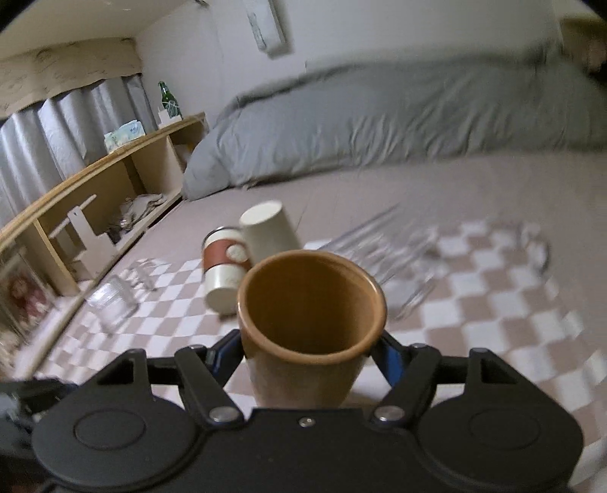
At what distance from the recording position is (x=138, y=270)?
44.9 cm

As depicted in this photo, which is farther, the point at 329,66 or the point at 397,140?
the point at 329,66

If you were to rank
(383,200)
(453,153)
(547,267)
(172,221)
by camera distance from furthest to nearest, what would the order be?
(172,221)
(453,153)
(383,200)
(547,267)

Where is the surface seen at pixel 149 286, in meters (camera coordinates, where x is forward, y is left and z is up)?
(0.459, 0.294, -0.042)

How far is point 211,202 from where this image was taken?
36.95 inches

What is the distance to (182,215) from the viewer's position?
2.979 feet

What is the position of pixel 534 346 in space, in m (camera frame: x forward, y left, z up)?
(0.196, -0.212, -0.078)

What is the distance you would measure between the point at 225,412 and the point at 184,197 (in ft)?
3.64

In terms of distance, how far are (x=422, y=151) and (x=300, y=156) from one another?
404 millimetres

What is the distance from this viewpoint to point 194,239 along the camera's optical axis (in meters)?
0.73

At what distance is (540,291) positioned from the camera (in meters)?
0.24

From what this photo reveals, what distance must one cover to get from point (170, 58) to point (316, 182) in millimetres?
1107

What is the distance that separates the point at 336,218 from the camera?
0.64m

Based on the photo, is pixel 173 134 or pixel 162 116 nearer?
pixel 162 116

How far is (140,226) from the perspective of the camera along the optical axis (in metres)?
0.86

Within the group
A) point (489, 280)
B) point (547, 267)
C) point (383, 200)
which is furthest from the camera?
point (383, 200)

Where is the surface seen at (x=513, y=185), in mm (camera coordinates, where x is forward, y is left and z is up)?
(565, -519, 198)

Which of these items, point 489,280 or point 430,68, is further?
point 430,68

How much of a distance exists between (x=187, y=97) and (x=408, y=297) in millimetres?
1452

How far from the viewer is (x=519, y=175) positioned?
23.37 inches

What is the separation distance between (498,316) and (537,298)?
59 mm

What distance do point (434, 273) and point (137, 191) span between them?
128.0 centimetres

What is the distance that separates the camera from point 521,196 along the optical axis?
520mm
